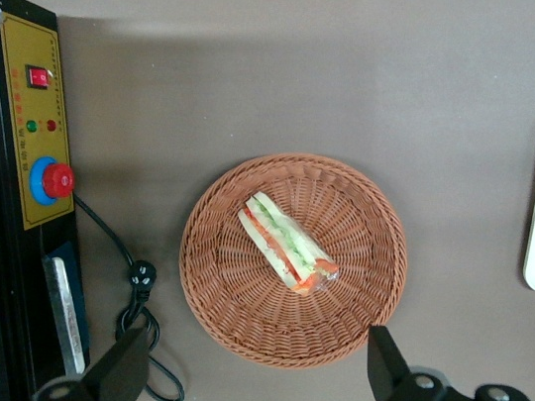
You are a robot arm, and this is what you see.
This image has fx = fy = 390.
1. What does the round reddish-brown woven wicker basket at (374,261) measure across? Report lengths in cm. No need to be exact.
29 cm
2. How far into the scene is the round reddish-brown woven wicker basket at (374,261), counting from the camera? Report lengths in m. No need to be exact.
0.54 m
